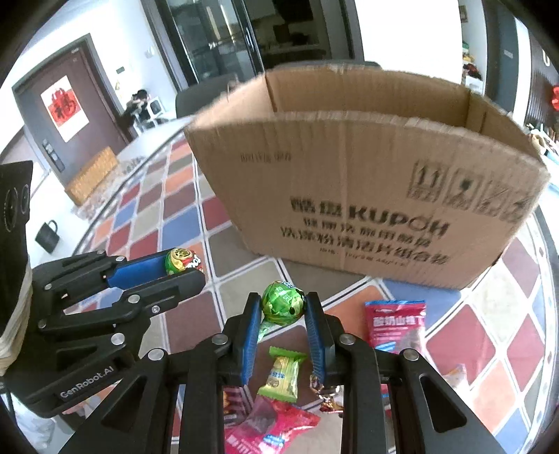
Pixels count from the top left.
**What distance is the point at (190, 145) from the camera at? I need it in centimetres.**
12.2 centimetres

**How far is the point at (181, 231) located from the point at (343, 235)? I need it in centimetres.**
23.4 centimetres

**How far from the camera would you say the point at (343, 235) is? I need it in centimetres.**
14.7 centimetres

**closer to camera: the point at (402, 209) or the point at (181, 231)?**
the point at (402, 209)

**please estimate depth for the point at (139, 290)
I need it in centimetres.**
9.0 centimetres

**Judging from the image, how far is the point at (296, 309) from the point at (342, 156)? I need it in centimetres.**
7.8 centimetres

